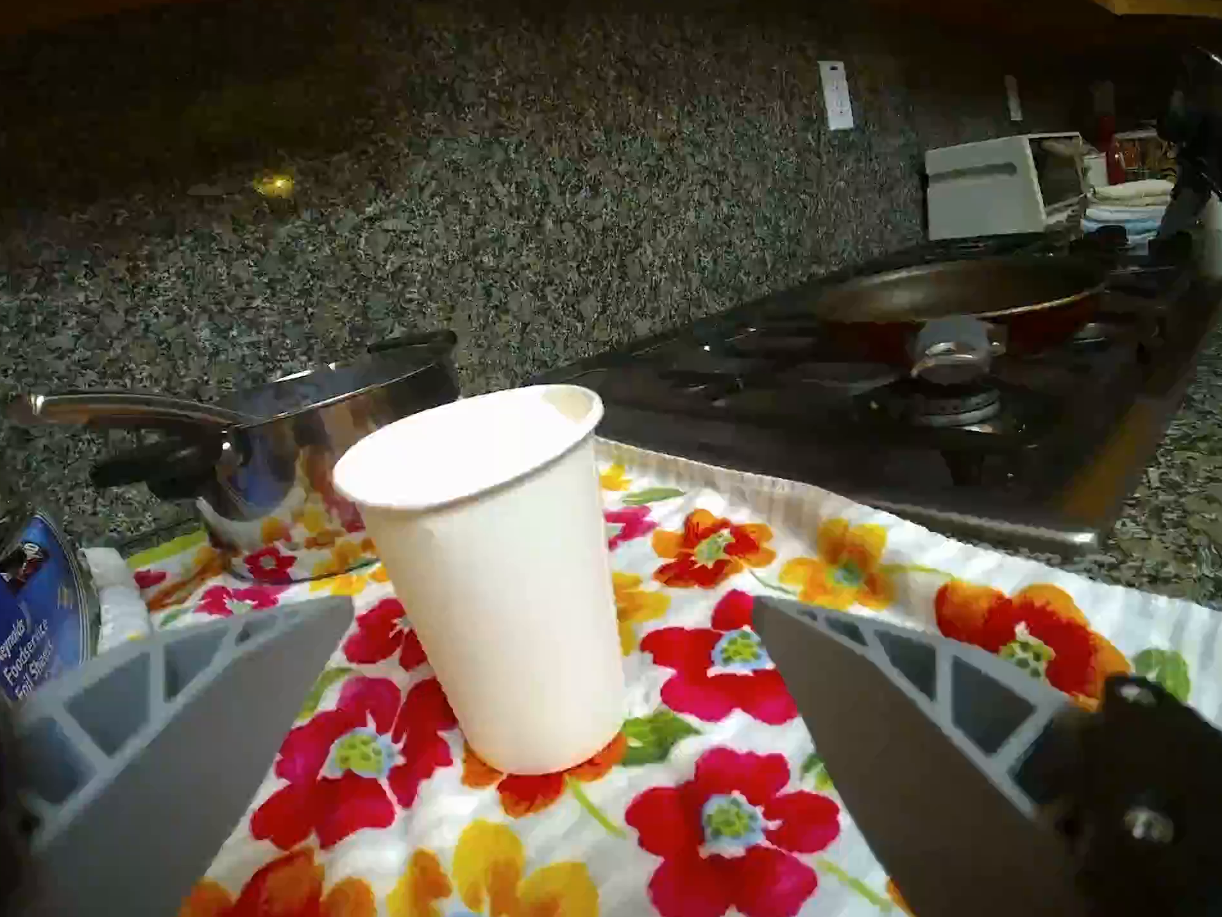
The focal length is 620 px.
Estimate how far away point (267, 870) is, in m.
0.169
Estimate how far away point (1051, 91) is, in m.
1.458
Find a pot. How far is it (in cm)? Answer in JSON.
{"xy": [256, 454], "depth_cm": 33.3}
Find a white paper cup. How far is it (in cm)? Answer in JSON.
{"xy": [478, 498], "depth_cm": 14.9}
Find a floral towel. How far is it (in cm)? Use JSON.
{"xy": [667, 905], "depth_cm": 13.9}
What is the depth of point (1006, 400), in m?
0.318
